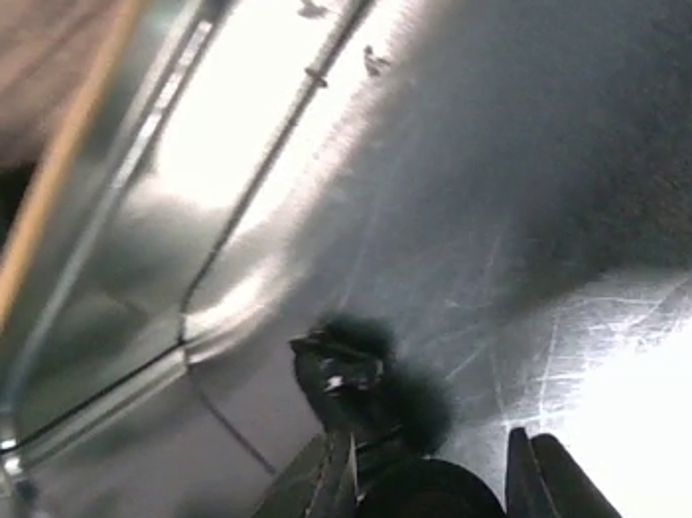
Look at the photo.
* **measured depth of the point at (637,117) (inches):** 4.0
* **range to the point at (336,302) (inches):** 5.4
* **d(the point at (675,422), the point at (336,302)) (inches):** 2.3
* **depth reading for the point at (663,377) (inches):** 4.5
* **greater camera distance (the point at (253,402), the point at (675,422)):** point at (253,402)
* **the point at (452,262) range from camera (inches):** 4.9
